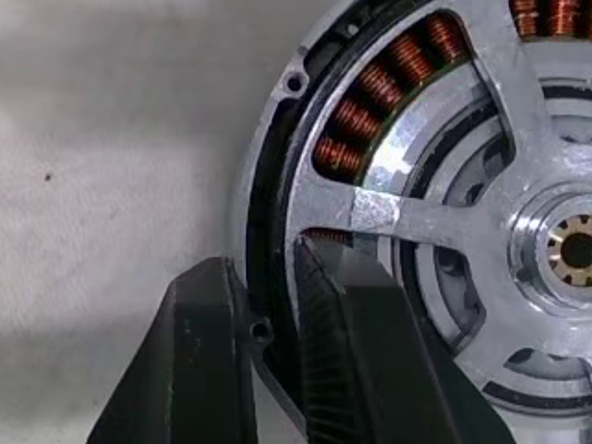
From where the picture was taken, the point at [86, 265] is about 126 mm away.
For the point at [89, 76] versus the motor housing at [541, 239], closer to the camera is the motor housing at [541, 239].
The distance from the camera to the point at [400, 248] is 109 mm.
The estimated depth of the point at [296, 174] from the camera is 104 mm.
